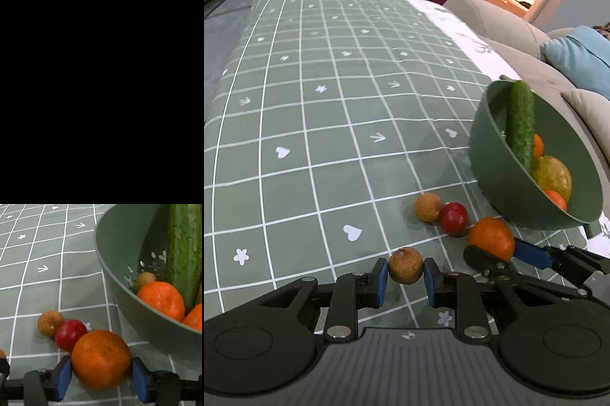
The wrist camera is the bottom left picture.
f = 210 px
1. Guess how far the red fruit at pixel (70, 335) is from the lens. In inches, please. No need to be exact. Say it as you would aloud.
seven inches
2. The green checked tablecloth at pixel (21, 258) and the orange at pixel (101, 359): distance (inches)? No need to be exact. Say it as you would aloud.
eight inches
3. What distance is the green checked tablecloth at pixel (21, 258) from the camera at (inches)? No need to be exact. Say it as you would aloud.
eleven inches
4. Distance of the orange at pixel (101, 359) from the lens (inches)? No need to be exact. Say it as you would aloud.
five inches
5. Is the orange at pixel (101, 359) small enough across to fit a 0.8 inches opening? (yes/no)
no
